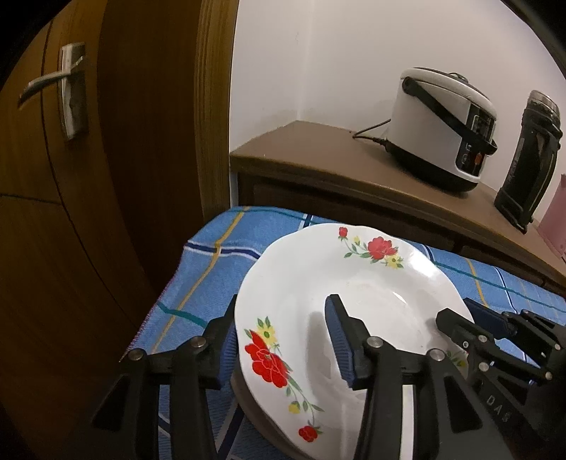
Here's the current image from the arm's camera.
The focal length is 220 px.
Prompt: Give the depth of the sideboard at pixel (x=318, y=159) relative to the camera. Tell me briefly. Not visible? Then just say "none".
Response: Somewhere near 287 millimetres.

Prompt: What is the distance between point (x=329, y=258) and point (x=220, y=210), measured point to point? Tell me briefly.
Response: Roughly 185 millimetres in a straight line.

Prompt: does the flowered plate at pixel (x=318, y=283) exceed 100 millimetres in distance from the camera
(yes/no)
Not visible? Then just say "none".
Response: yes

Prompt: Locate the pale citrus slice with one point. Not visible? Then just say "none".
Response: none

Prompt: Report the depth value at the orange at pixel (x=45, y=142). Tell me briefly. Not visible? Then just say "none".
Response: none

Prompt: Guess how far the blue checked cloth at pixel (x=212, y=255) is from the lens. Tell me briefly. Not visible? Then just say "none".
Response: Maybe 202 millimetres.

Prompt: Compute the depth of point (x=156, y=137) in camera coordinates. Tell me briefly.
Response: 199 millimetres.

